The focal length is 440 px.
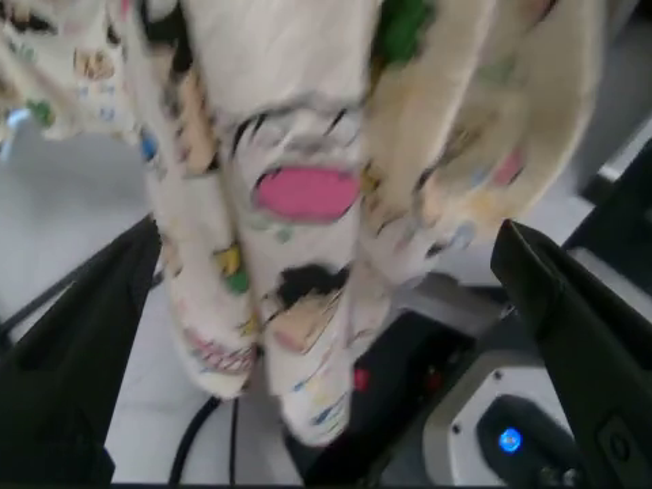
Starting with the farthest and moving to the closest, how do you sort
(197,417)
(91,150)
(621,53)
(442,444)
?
(621,53) → (91,150) → (197,417) → (442,444)

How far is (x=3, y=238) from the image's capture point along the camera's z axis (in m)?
0.957

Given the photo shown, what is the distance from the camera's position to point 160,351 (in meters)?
0.853

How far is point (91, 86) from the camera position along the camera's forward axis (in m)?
0.565

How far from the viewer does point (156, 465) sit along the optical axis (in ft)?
2.464

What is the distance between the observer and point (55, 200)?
1018mm

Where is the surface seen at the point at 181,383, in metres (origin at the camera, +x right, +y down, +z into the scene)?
(-0.278, 0.268, 0.824)

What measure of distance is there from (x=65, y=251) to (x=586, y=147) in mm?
1298

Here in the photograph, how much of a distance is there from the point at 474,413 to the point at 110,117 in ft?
1.951

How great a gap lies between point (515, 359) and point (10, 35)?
643 millimetres

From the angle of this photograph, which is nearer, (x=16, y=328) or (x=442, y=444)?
(x=442, y=444)

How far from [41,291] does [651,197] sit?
104.7cm

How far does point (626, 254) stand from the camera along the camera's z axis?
16.95 inches

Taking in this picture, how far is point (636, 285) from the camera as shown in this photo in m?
0.417

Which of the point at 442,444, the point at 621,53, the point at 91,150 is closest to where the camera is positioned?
the point at 442,444

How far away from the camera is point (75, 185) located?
1.041m

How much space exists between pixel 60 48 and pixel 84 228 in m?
0.563

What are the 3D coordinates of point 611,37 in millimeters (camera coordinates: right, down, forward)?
(833, -607, 1344)

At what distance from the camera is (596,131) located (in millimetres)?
1207

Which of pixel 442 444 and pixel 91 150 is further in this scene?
pixel 91 150

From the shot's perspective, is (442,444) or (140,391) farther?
(140,391)

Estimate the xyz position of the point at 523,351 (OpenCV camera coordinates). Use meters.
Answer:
(0.167, 0.091, 0.386)

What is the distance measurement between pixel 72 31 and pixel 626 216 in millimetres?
638
